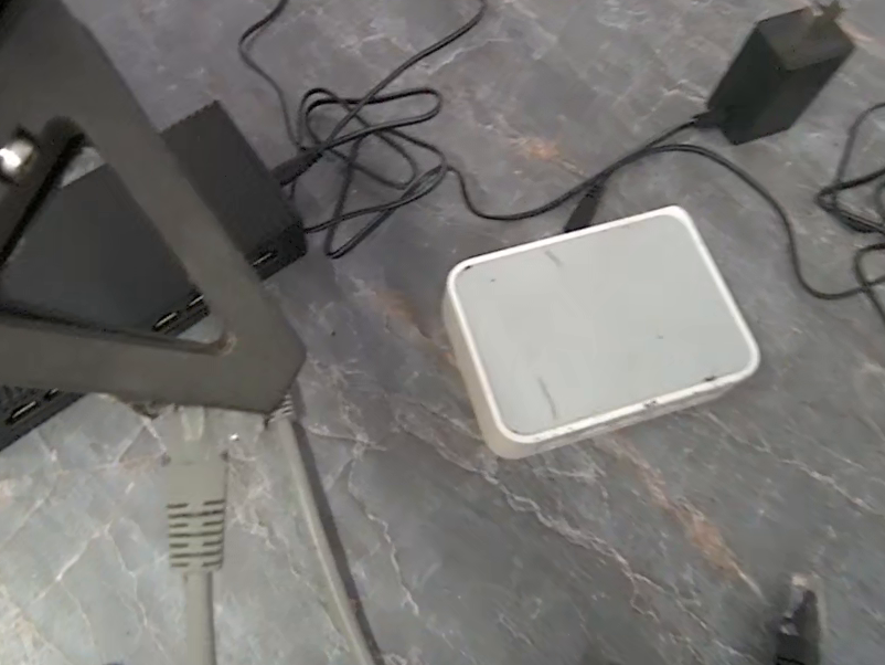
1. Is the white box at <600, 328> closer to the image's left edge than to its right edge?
No
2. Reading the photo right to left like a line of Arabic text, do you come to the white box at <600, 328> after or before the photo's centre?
Before
